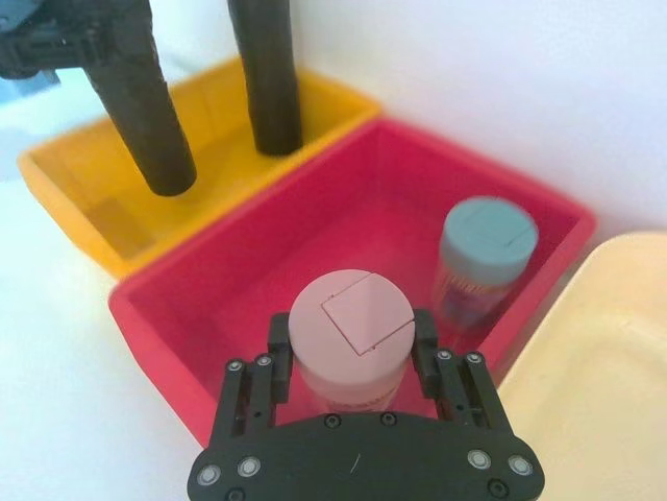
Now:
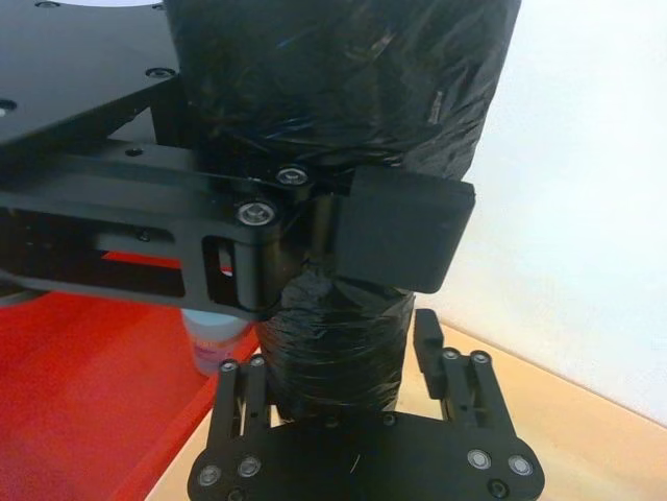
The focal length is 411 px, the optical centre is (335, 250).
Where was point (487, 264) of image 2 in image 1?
out of view
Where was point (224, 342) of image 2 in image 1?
[496, 289]
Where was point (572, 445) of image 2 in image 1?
out of view
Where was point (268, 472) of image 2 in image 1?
on the gripper
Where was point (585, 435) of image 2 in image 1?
out of view
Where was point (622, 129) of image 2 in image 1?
out of view
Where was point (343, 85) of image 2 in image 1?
out of view
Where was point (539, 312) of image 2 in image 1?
out of view
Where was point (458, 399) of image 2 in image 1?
on the gripper
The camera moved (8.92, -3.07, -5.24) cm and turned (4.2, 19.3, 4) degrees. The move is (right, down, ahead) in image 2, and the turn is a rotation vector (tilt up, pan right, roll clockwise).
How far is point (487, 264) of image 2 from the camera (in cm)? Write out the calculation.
Match in image 1: out of view, so can't triangulate
Depth ≈ 26.9 cm
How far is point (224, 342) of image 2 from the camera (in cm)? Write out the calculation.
Match in image 1: (496, 289)
Lens distortion: small
Without the rotation = (496, 289) rotated by (-4.2, -19.3, -4) degrees = (354, 310)
Parallax in x = 354 − 224 = 130 px
Pixels from centre = 354 − 335 = 19 px
Depth = (focal length × move right − pixels from centre × move ahead) ÷ parallax = (411 × 8.92 − 19 × (-5.24)) ÷ 130 = (3666.12 − (-99.56)) ÷ 130 = 3765.68 ÷ 130 = 29.0 cm
